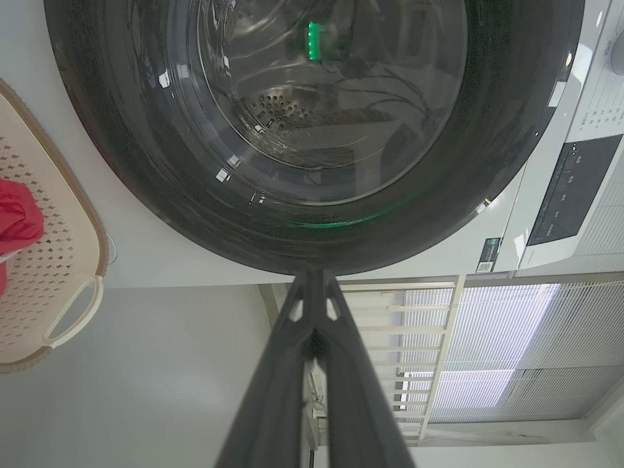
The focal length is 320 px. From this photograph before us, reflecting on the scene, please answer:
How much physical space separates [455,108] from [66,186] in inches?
18.78

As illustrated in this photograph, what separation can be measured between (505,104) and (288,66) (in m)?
0.234

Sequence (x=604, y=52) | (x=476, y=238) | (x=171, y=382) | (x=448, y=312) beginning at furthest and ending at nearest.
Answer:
(x=448, y=312) > (x=171, y=382) > (x=476, y=238) > (x=604, y=52)

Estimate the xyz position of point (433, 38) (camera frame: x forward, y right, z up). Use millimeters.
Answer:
(315, 126, 202)

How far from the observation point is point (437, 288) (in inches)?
66.62

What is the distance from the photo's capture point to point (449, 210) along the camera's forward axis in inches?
14.24

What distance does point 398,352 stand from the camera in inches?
77.91

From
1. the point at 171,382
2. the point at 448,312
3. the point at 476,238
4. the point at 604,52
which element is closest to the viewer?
the point at 604,52

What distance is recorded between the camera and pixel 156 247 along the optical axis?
47.6cm

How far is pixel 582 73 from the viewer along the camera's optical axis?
29.0 centimetres

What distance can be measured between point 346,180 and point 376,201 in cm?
4.9

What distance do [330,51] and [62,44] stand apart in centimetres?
26.8

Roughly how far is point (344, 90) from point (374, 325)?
1705mm

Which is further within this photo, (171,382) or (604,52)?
(171,382)

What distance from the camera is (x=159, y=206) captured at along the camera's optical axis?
0.378 m

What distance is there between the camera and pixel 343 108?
14.75 inches

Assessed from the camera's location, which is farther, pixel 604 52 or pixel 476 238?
pixel 476 238

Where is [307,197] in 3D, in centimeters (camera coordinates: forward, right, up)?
(39.8, -0.5, 4.6)

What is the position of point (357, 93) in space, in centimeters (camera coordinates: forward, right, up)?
(36.4, 5.3, 16.4)

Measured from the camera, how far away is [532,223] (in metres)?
0.401

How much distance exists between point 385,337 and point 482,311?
0.568 m

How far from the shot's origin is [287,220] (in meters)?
0.396

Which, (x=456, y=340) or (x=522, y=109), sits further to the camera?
(x=456, y=340)
